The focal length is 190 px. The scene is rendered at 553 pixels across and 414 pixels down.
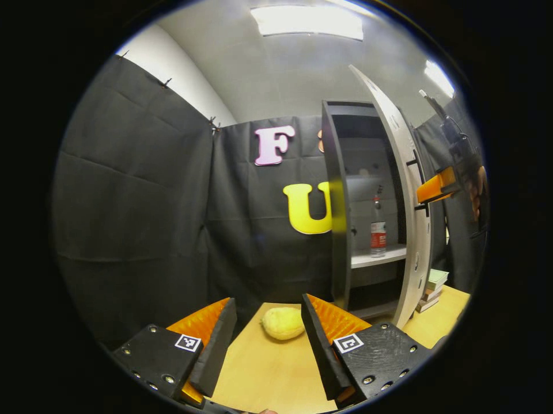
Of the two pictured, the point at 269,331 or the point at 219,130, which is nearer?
the point at 269,331

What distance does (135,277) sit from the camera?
0.569 m

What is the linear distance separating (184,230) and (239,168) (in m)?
0.554

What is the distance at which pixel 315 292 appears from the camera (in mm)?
865

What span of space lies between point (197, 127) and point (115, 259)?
1.117m

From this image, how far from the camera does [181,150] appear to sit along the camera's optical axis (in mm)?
971

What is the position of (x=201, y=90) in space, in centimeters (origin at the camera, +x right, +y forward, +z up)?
(-92.2, 173.4, 169.2)

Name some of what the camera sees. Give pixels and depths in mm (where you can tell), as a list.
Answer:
- desk (269, 374)
- shelf (379, 256): 502 mm
- cabinet (344, 207): 492 mm
- bottle (378, 230): 522 mm

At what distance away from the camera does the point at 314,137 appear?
3.610 ft

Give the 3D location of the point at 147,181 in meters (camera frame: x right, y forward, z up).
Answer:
(-0.623, 0.720, 0.141)

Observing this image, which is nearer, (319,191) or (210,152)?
(319,191)

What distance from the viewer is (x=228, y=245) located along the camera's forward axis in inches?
39.82

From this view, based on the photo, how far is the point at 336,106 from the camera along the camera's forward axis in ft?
1.758

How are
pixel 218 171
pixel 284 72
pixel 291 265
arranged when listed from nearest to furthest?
pixel 291 265, pixel 218 171, pixel 284 72

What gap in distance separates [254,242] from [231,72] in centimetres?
259.3

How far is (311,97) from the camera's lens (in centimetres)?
229.1

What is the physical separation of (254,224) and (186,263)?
0.462 meters

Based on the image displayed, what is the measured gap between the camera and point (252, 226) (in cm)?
100.4
